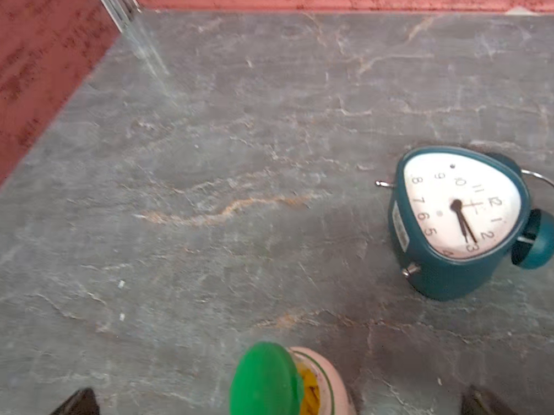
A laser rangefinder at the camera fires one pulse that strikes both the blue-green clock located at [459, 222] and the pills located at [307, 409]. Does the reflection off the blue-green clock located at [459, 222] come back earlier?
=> No.
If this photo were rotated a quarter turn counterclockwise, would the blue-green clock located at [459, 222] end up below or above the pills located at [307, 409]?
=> Above.
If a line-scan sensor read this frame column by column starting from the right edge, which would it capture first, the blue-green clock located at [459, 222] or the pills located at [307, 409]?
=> The blue-green clock.
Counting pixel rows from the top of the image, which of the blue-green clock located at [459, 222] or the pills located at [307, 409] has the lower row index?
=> The blue-green clock.
